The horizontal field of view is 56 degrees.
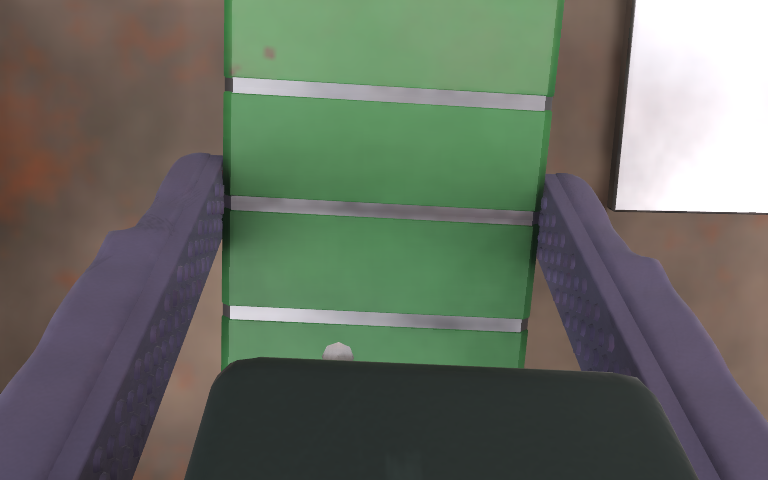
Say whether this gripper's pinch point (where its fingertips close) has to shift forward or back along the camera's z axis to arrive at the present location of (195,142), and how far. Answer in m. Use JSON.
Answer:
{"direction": "forward", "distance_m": 0.045}

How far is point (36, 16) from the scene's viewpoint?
20.4cm

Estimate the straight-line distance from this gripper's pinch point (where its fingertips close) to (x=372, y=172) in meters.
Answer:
0.013

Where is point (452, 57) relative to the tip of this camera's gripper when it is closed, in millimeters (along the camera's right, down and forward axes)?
(15, -28, -17)

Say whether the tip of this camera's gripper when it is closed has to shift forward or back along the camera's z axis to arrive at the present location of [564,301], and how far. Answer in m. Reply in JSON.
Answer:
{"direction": "back", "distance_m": 0.028}

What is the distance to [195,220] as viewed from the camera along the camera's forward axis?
0.135m

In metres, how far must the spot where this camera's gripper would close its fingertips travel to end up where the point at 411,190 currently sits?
0.012

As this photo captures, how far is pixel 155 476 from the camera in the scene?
0.237 metres

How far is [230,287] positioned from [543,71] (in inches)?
3.24

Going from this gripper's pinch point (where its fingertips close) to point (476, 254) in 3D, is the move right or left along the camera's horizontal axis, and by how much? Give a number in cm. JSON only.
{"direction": "right", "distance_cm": 2.1}

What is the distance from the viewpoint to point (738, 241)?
22.4 cm

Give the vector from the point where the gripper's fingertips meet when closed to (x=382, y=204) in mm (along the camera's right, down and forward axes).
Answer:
(0, 2, -10)

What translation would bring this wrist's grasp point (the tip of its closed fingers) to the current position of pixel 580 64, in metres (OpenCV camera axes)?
(0.057, -0.041, 0.042)

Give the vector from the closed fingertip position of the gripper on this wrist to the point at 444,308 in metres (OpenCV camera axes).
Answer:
(0.014, 0.026, -0.004)

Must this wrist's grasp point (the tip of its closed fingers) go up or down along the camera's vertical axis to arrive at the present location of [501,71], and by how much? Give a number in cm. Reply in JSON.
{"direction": "up", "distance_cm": 2.5}

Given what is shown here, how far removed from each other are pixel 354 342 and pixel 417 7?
0.243 ft

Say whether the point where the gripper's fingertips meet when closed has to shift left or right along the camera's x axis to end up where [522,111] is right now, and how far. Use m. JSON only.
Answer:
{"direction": "right", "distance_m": 0.030}

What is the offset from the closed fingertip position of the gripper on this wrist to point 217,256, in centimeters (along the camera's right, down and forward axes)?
(-5.0, 1.5, 5.2)

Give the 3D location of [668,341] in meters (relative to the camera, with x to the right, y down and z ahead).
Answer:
(0.043, 0.015, 0.109)

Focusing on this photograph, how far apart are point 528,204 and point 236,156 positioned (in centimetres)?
6.4
